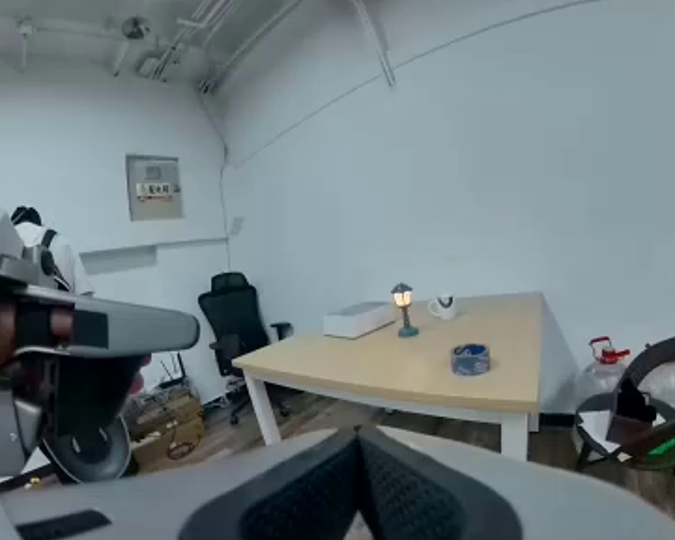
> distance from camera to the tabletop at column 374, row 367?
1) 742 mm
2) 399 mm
1)
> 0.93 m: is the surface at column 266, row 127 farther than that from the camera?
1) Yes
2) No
1)
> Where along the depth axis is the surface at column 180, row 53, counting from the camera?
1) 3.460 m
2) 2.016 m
2)
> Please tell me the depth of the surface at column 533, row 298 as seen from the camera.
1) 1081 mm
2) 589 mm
1)
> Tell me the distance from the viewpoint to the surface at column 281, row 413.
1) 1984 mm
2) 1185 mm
1)
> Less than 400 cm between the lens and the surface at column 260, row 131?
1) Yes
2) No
1)
